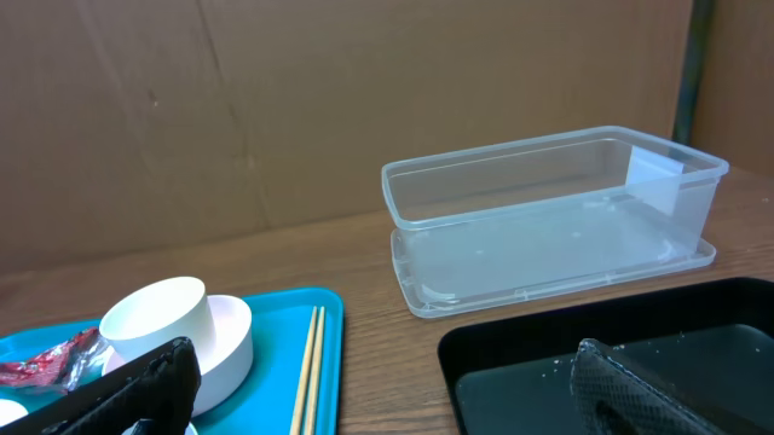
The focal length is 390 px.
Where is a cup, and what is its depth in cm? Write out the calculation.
Pixel: (173, 320)
Opposite edges: (102, 319), (212, 319)
Apparent span = 212 - 102 = 110 px
Actual span ≈ 8.2 cm
Depth = focal length · actual span / apparent span = 390 · 8.2 / 110 = 29.1 cm
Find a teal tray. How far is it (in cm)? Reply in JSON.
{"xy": [256, 411], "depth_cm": 31.5}
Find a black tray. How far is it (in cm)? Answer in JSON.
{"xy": [694, 330], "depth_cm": 32.1}
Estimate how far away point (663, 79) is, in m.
0.590
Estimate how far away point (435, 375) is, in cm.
32.7
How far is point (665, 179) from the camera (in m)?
0.355
